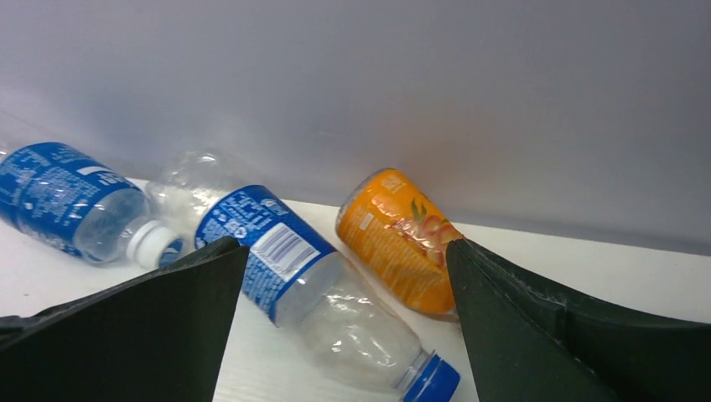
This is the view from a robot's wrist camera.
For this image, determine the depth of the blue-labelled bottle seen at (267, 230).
around 213 mm

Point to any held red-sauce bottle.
not visible

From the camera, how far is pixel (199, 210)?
around 259 mm

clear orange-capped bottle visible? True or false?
false

